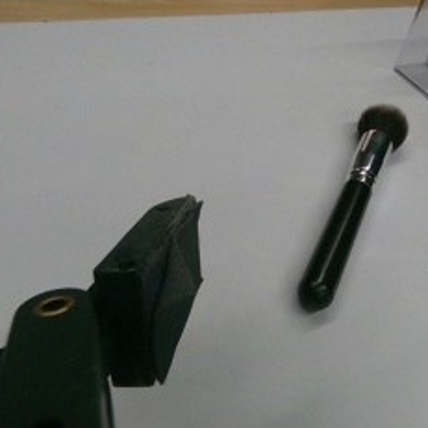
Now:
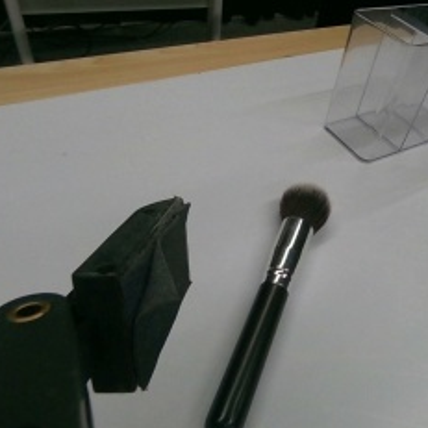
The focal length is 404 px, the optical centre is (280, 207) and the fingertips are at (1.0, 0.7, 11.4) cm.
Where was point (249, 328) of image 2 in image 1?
[337, 217]
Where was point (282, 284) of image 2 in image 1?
[367, 183]
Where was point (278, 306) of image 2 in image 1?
[363, 201]
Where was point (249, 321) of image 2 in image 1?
[337, 209]
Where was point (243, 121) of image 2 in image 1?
[316, 56]
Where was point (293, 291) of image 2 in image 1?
[375, 195]
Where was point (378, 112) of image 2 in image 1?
out of view
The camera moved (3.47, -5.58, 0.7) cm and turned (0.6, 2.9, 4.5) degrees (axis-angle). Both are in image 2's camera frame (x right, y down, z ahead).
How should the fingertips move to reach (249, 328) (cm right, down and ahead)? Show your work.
Match in image 1: (337, 217)
Lens distortion: small
Corrected for the turn = (337, 217) rotated by (-0.6, -2.9, -4.5) degrees = (317, 217)
Disparity in y = 217 - 328 = -111 px
Pixels from centre = 217 - 207 = 10 px
Depth = (focal length × move down - pixels from centre × move ahead) / disparity = (404 × (-5.58) - 10 × 0.7) / (-111) = (-2254.32 - 7) / (-111) = -2261.32 / (-111) = 20.4 cm
Right of the camera = (x - centre x) × depth / focal length = (249 - 280) × 20.4 / 404 = -1.6 cm
Down from the camera = (y - centre y) × depth / focal length = (328 - 207) × 20.4 / 404 = 6.1 cm
From the fingertips = (right, down, depth) - fingertips = (-1.6, 6.1, 20.4) - (1.0, 0.7, 11.4) = (-2.6, 5.4, 9.0) cm
Between the fingers? no
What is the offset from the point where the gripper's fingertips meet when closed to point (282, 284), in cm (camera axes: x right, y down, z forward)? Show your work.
Match in image 1: (367, 183)
Lens distortion: small
Corrected for the turn = (367, 183) rotated by (-0.6, -2.9, -4.5) degrees = (344, 182)
Disparity in y = 182 - 284 = -102 px
Pixels from centre = 182 - 207 = -25 px
Depth = (focal length × move down - pixels from centre × move ahead) / disparity = (404 × (-5.58) - (-25) × 0.7) / (-102) = (-2254.32 - (-17.5)) / (-102) = -2236.82 / (-102) = 21.9 cm
Right of the camera = (x - centre x) × depth / focal length = (282 - 280) × 21.9 / 404 = 0.1 cm
Down from the camera = (y - centre y) × depth / focal length = (284 - 207) × 21.9 / 404 = 4.2 cm
From the fingertips = (right, down, depth) - fingertips = (0.1, 4.2, 21.9) - (1.0, 0.7, 11.4) = (-0.9, 3.5, 10.5) cm
Between the fingers? no
